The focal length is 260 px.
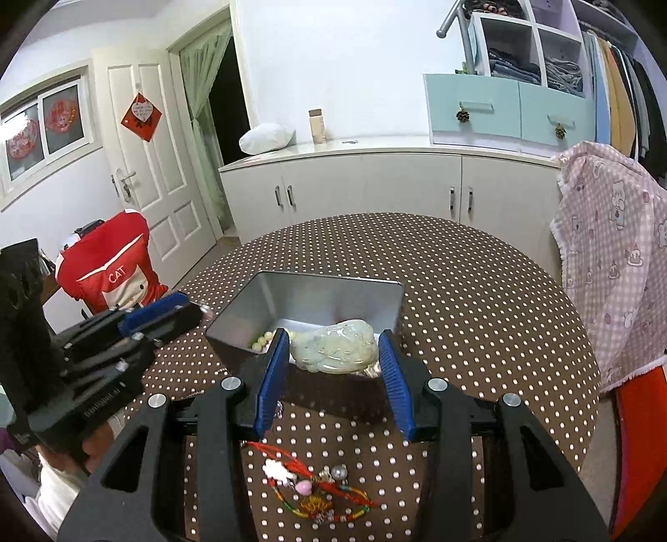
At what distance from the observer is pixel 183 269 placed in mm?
1858

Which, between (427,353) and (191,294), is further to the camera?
(191,294)

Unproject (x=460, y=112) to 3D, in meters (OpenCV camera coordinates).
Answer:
(0.458, -0.572, 0.713)

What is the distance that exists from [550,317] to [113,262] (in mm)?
1180

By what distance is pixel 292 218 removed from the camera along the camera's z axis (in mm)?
1183

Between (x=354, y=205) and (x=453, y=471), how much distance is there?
3.404ft

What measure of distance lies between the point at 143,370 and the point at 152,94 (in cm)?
224.1

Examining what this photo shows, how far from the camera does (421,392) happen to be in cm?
7.3

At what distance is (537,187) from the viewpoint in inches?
26.38

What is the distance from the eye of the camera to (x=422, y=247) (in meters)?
0.367

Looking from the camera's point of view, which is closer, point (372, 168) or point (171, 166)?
point (372, 168)

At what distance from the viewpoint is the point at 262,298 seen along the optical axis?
249mm

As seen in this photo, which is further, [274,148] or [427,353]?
[274,148]

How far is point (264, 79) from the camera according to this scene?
1.235m

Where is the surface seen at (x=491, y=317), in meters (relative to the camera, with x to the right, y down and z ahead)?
(0.166, 0.047, 0.231)

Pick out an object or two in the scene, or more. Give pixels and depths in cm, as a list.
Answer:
- red paper charm [142, 117]: 123.6 cm
- brown polka-dot cloth [480, 284]: 27.6 cm
- white panelled door [146, 167]: 139.6 cm
- green curtain [202, 73]: 143.5 cm

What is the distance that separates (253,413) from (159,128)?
87.70 inches

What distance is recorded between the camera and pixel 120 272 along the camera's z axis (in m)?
0.720
